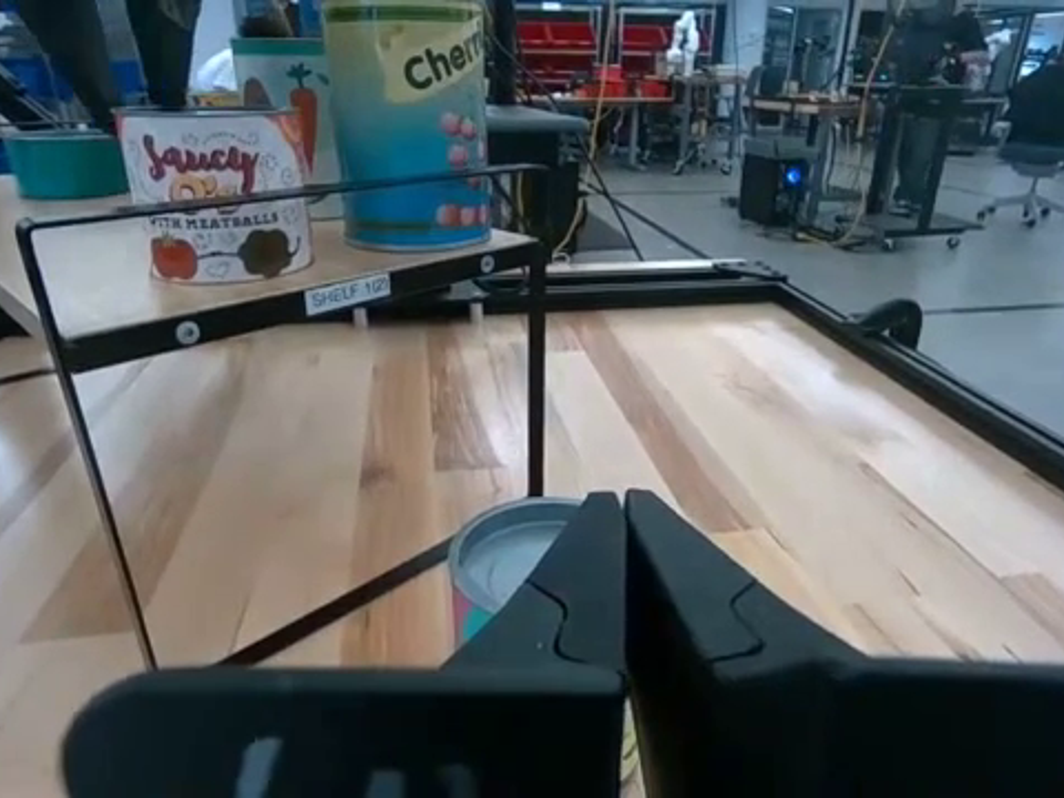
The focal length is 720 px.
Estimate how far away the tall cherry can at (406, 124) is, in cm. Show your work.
Actual size ≈ 6.3 cm
Edge pixels: (333, 128), (483, 121)
Size in pixels = sqrt((483 - 333)^2 + (128 - 121)^2) = 150 px
Depth = focal length * actual size / size in pixels = 720 * 6.3 / 150 = 30.2 cm
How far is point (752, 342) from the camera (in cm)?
64.6
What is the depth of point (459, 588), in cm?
20.8
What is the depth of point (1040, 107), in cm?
448.3
